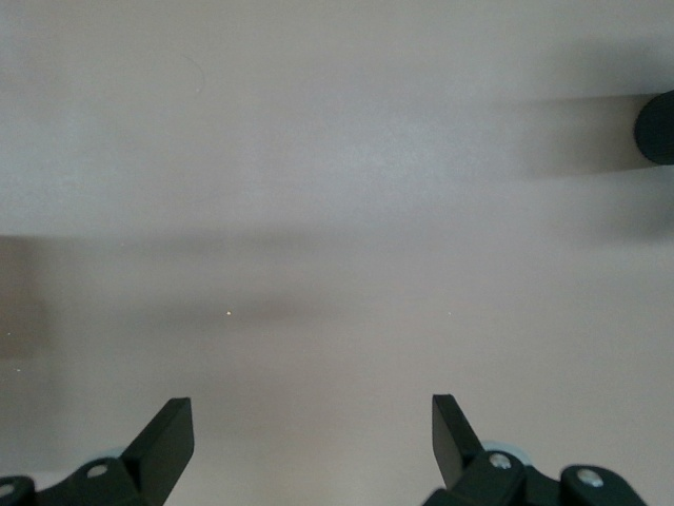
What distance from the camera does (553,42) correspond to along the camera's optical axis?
53.6cm

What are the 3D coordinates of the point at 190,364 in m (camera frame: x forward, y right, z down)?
(0.590, -0.217, 0.159)

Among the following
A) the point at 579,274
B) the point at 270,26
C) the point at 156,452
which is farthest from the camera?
the point at 579,274

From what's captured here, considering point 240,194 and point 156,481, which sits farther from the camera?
point 240,194

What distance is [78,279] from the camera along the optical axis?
0.57 meters

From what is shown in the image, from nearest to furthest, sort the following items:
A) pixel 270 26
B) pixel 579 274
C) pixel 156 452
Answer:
pixel 156 452 < pixel 270 26 < pixel 579 274

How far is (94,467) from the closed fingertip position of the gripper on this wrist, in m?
0.08

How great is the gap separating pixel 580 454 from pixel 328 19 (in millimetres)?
730

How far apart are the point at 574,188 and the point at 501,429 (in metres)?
0.37

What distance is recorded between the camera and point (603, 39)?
0.54m

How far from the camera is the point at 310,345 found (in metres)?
0.59

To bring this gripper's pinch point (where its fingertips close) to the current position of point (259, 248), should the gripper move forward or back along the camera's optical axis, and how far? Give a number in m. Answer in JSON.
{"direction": "forward", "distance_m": 0.404}

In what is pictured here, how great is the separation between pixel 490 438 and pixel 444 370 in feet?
0.43

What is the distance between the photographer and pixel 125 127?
21.35 inches

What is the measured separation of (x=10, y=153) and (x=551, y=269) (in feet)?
2.50

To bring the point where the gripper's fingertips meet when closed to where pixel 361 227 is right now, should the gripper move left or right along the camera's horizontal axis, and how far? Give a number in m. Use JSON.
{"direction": "right", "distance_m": 0.041}

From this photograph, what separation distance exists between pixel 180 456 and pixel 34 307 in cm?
57.7

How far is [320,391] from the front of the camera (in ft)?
1.96

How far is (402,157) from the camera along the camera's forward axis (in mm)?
553

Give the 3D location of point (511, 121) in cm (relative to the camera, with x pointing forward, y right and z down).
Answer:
(54.9, 23.2, -18.0)

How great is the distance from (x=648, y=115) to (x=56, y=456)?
37.99 inches

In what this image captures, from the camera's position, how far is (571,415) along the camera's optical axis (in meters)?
0.61

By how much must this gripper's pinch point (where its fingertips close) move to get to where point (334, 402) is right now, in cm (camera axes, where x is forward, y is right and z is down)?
(43.7, 0.3, 15.8)

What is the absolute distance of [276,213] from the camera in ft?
1.84

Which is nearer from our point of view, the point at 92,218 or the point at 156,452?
the point at 156,452

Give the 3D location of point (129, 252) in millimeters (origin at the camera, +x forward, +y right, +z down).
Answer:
(566, -294, -3)
